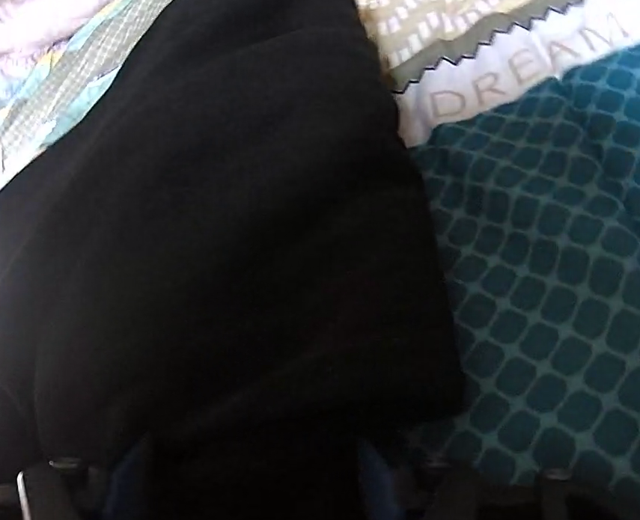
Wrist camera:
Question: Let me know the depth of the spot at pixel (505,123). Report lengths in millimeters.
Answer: 199mm or so.

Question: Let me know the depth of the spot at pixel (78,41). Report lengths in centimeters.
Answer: The spot at pixel (78,41) sits about 81.2cm away.

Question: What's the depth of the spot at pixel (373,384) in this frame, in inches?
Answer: Depth: 5.1in.

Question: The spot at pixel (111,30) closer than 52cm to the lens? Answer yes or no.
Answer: no

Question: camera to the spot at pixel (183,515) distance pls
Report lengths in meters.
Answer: Approximately 0.131m.

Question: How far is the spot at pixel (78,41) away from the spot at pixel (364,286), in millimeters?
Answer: Close to 862mm.

